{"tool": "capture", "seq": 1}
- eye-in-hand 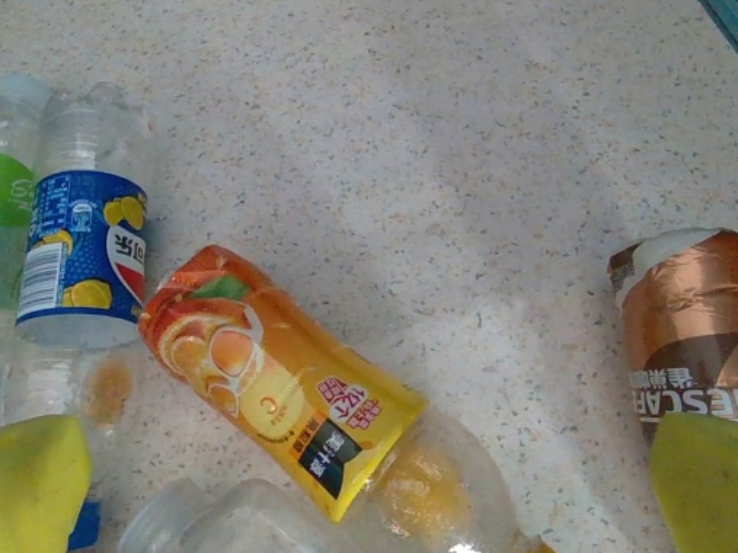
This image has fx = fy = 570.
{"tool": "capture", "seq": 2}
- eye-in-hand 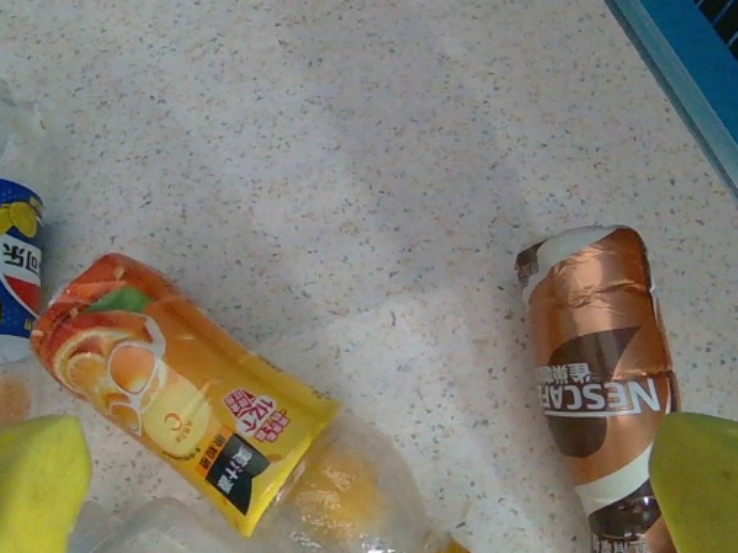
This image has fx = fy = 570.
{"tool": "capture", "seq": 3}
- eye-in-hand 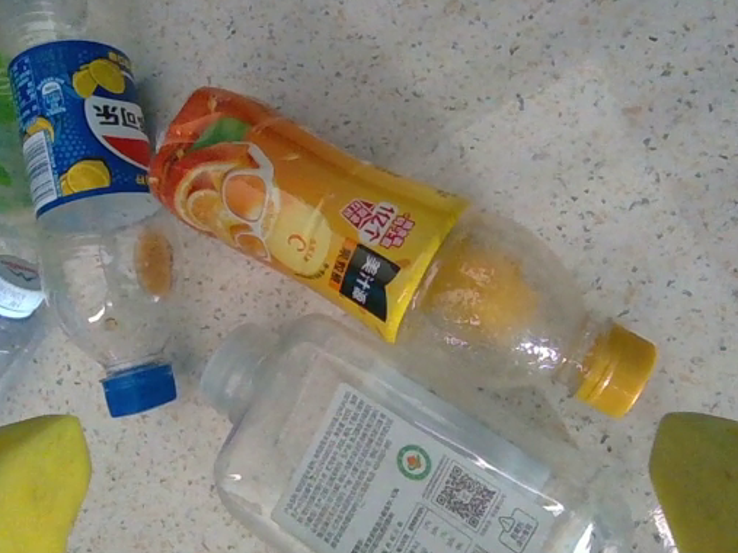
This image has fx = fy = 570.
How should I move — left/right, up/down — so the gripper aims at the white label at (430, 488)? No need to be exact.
right: 2 cm / down: 9 cm
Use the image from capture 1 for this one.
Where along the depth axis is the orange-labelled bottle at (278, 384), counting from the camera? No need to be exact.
23 cm
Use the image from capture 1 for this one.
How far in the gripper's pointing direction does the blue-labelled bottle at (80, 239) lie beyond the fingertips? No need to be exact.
17 cm
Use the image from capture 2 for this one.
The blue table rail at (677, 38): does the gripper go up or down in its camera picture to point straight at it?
up
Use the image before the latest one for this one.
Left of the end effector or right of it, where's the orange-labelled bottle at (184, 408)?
left
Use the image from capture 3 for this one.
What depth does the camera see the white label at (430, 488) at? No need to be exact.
20 cm
